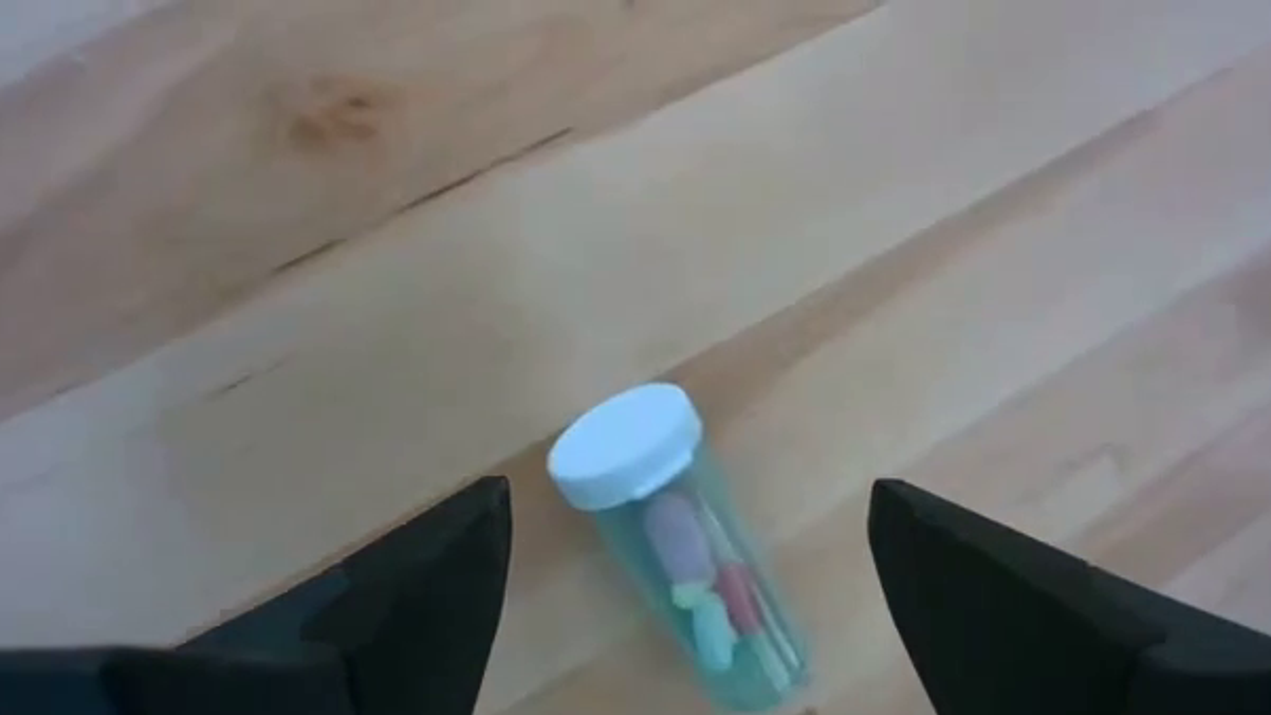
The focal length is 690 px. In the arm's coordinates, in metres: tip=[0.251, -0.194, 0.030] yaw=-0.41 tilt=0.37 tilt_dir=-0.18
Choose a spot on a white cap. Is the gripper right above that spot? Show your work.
White cap: at (622, 443)
Spot straight below the gripper: (638, 454)
Error right in the image ≈ -0.008 m
Error up in the image ≈ 0.008 m
Image right, in the arm's axes = (cos(yaw), sin(yaw)) = (cos(-0.41), sin(-0.41)) = (0.917, -0.399)
Image up, in the arm's axes = (-sin(yaw), cos(yaw)) = (0.399, 0.917)
Move = error right * image right + error up * image up = -0.008 * (0.917, -0.399) + 0.008 * (0.399, 0.917) = (-0.004, 0.011) m
New position = tip + move = (0.251, -0.194) + (-0.004, 0.011) = (0.247, -0.183) m
Length of the move = sqrt((-0.004)^2 + 0.011^2) = 0.012 m
Lined up (within 0.02 m)? 0.012 < 0.02, so yes
